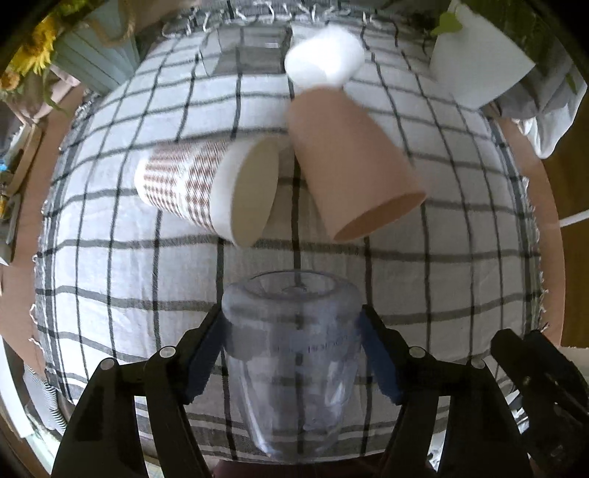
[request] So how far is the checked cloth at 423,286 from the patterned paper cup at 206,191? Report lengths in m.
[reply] Roughly 0.180 meters.
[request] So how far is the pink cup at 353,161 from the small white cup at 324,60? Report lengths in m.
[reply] Roughly 0.125 meters.
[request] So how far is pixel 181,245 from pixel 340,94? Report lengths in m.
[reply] Roughly 0.172 meters.
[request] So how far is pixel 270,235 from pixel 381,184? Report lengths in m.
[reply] Roughly 0.094 meters.
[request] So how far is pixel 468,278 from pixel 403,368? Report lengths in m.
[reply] Roughly 0.171 meters.
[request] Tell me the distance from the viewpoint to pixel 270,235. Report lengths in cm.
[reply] Roughly 17.3 centimeters.
